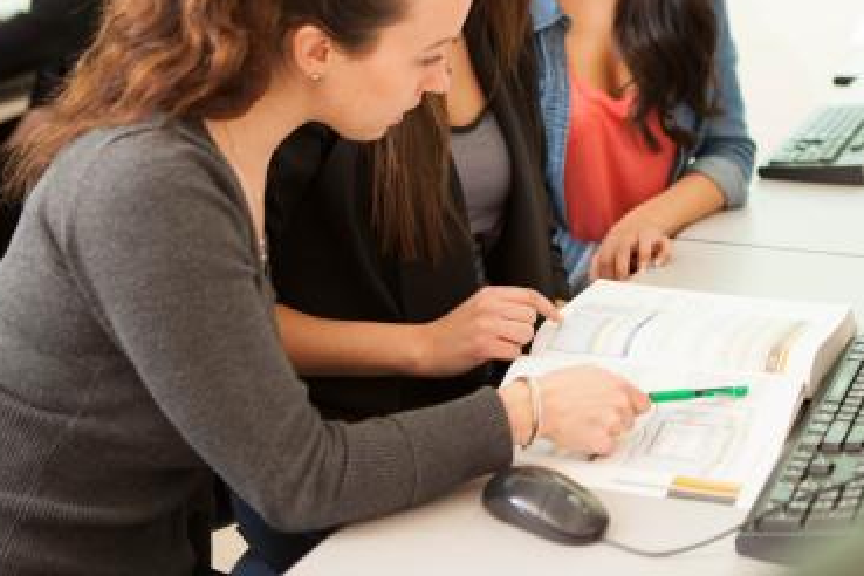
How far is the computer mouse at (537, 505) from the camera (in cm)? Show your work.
Edges: (487, 481), (607, 529)
Real size: about 9.9 cm
Size in pixels = sqrt((607 - 487)^2 + (529 - 481)^2) = 129 px
Focal length: about 1590 px
Distance from the camera = focal length * real size / size in pixels = 1590 * 9.9 / 129 = 122.0 cm
